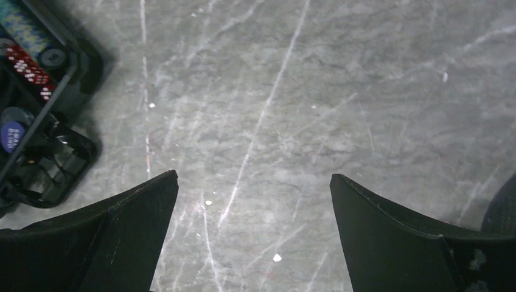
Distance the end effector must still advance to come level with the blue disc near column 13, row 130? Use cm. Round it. 17
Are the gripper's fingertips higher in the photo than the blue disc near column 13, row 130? no
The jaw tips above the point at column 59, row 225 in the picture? yes
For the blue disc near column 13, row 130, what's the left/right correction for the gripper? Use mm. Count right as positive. -344
